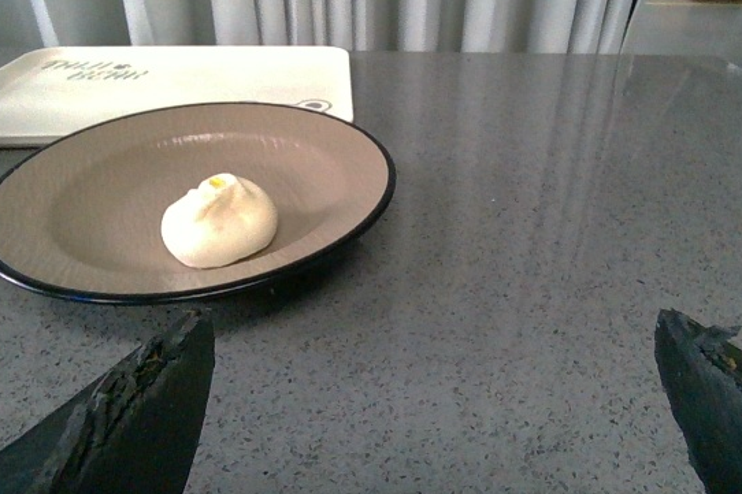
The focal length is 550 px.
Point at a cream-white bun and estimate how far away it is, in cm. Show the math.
Location: (222, 222)
Opposite edges: (167, 247), (269, 196)
Apparent size = √((269 − 167)² + (247 − 196)²) = 114 px
Physical size ≈ 5.6 cm
Distance = focal length × physical size / apparent size = 550 × 5.6 / 114 = 27.0 cm
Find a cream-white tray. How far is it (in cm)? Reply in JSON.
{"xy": [55, 92], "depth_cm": 56.0}
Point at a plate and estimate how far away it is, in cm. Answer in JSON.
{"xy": [67, 223], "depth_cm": 29.1}
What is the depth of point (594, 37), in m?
0.728
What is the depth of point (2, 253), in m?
0.240
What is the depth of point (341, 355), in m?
0.256
